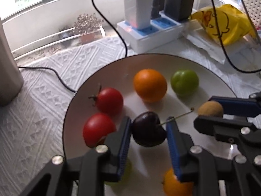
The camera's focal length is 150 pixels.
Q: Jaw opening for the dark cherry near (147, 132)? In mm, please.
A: 25 mm
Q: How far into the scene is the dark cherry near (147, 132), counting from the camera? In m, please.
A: 0.108 m
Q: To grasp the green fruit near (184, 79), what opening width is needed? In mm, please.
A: 32 mm
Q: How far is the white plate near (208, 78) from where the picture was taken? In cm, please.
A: 16.6 cm
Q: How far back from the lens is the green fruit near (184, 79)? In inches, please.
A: 6.1 in
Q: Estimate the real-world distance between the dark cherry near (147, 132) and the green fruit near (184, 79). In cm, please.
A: 7.4 cm
